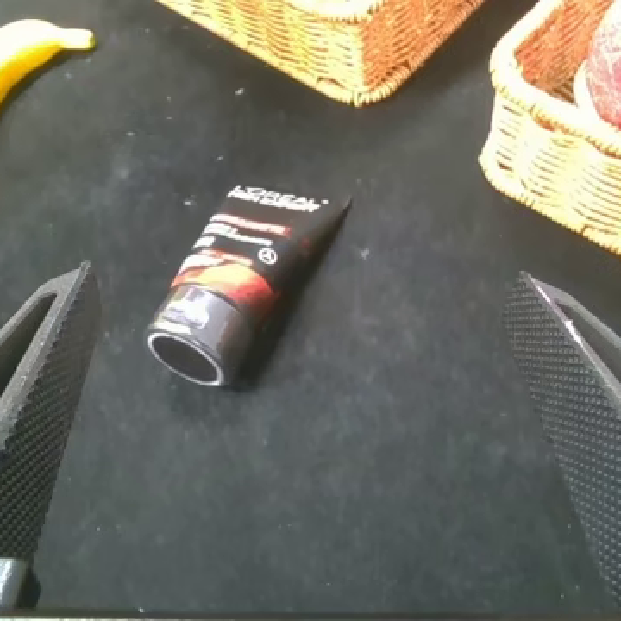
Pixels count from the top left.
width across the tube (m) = 0.052
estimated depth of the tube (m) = 0.293
